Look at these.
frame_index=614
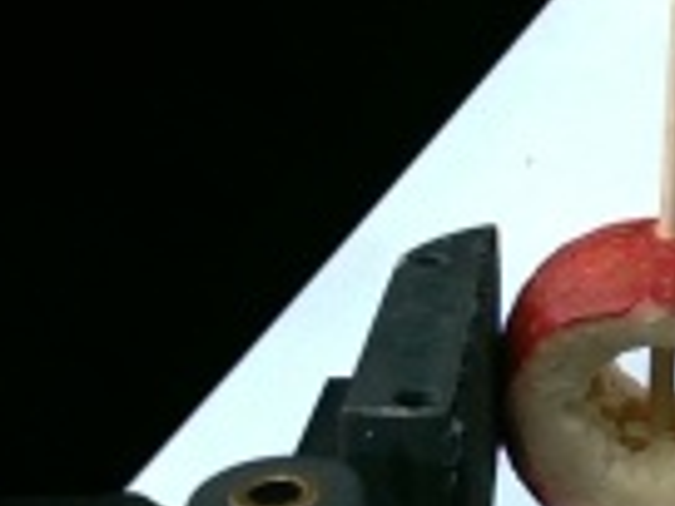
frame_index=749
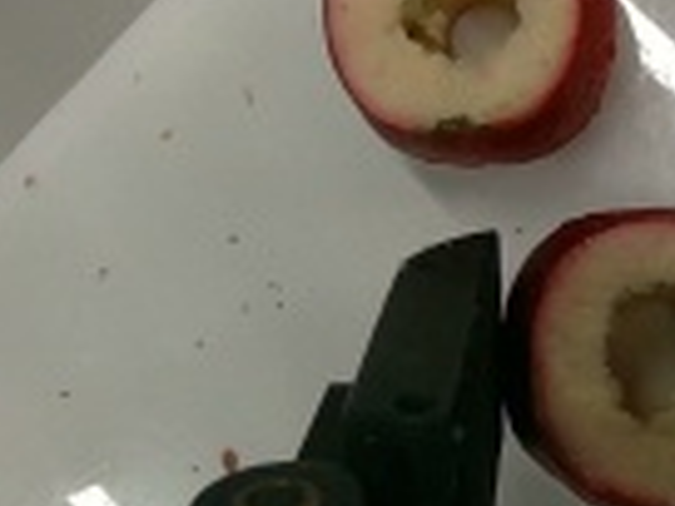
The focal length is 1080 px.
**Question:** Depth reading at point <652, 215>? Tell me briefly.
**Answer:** 82 millimetres or so.

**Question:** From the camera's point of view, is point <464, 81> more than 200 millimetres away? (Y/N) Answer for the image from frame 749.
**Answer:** N

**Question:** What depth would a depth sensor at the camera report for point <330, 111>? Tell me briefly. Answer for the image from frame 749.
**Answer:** It's 130 millimetres away.

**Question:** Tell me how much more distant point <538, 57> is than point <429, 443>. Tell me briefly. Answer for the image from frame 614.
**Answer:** By about 460 millimetres.

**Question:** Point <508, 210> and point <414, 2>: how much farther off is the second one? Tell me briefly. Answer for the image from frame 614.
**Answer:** Approximately 866 millimetres.

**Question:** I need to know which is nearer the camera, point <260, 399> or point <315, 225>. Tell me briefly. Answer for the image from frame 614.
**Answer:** Should be point <260, 399>.

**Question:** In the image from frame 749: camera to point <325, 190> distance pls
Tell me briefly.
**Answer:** About 130 millimetres from the camera.

